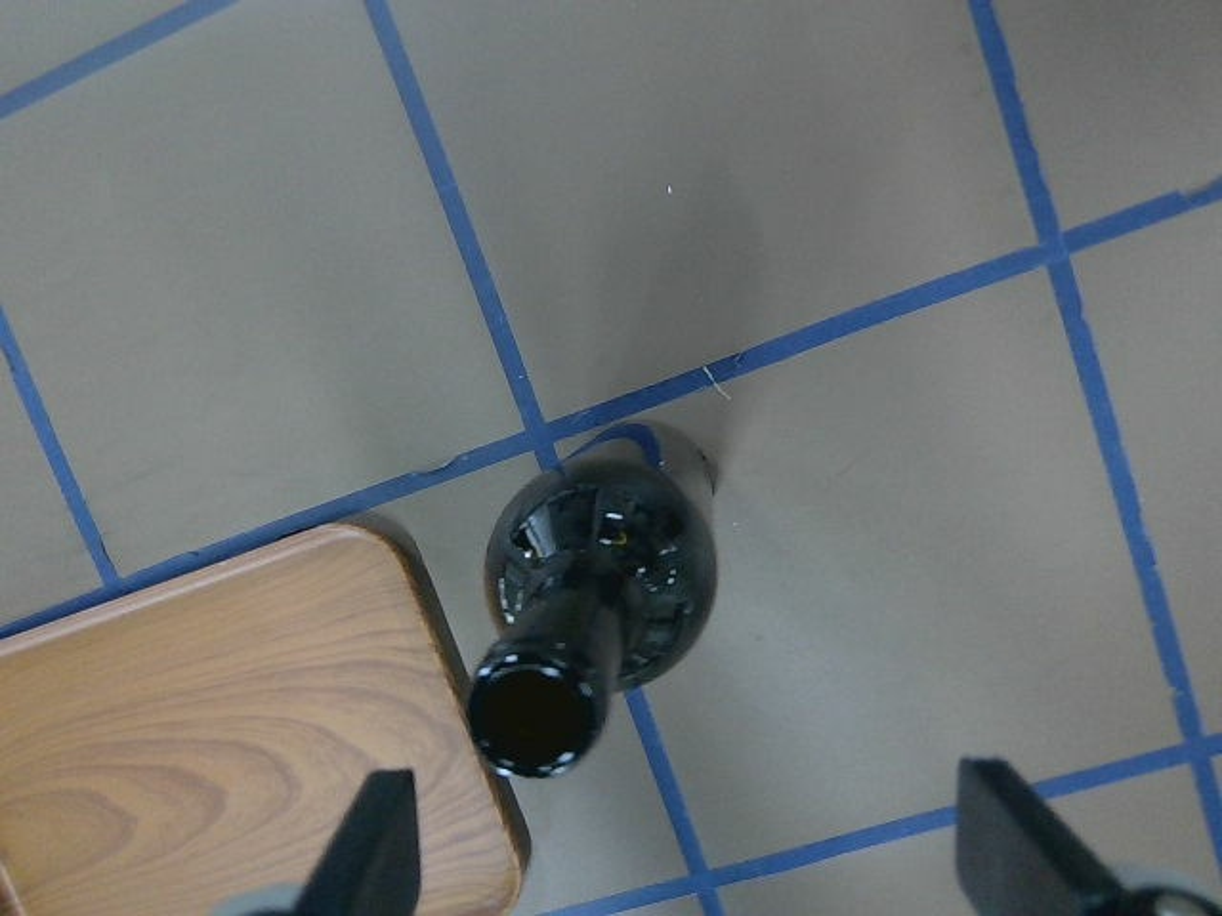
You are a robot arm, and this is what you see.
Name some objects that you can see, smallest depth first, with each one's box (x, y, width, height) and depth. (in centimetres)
1. dark glass bottle: [468, 424, 248, 353], 21.8 cm
2. brown wooden board: [0, 525, 527, 391], 48.4 cm

